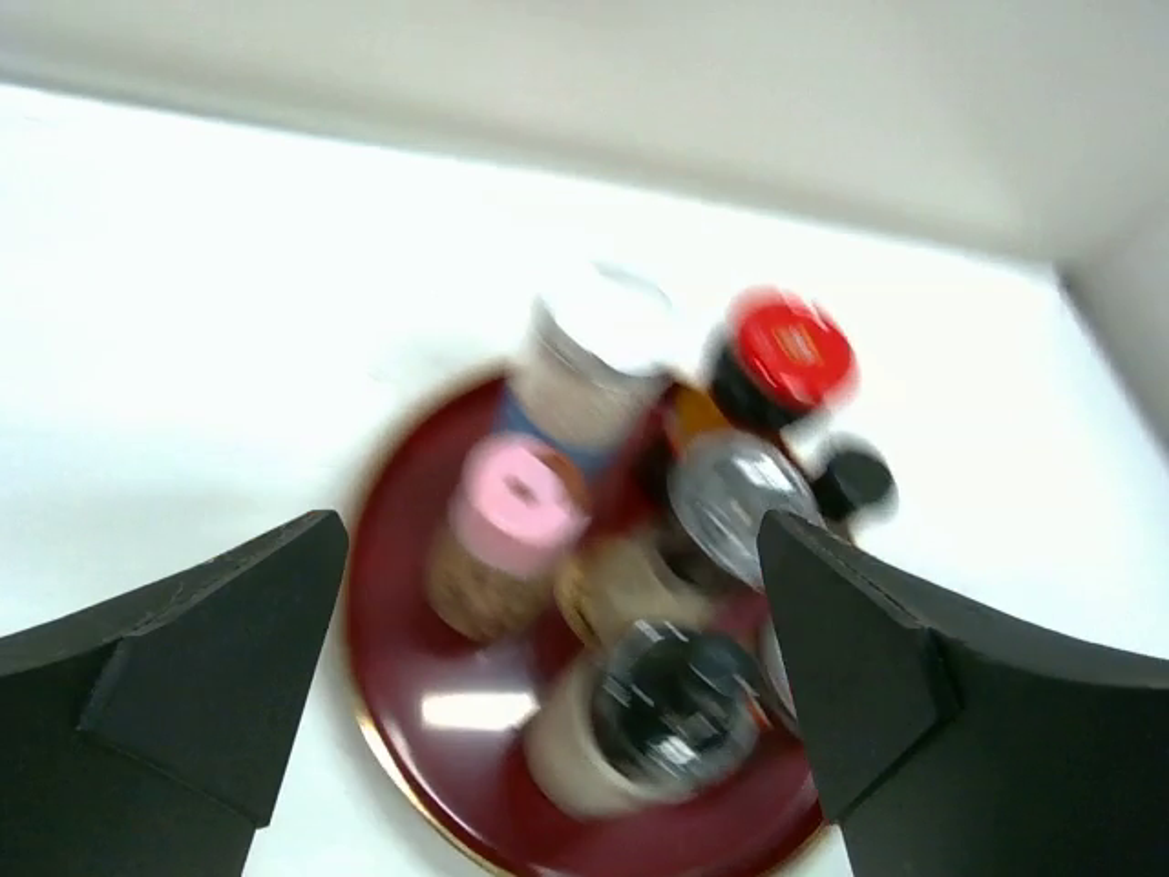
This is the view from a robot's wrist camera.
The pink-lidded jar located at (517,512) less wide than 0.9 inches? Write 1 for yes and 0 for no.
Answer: 0
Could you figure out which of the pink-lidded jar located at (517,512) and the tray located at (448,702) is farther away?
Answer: the tray
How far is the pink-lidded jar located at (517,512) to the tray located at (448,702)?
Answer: 11.9 centimeters
